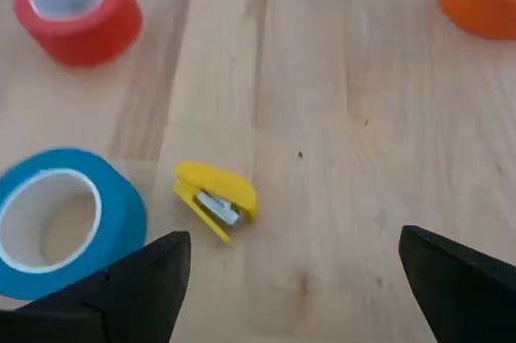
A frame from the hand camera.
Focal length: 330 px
### Please estimate how far the small yellow stapler @ (215, 200) lies ahead of the gripper tips along its pointing axis. (Unit: cm)
3.4

### Looking at the image, is the small yellow stapler @ (215, 200) situated on the gripper's left or right?
left

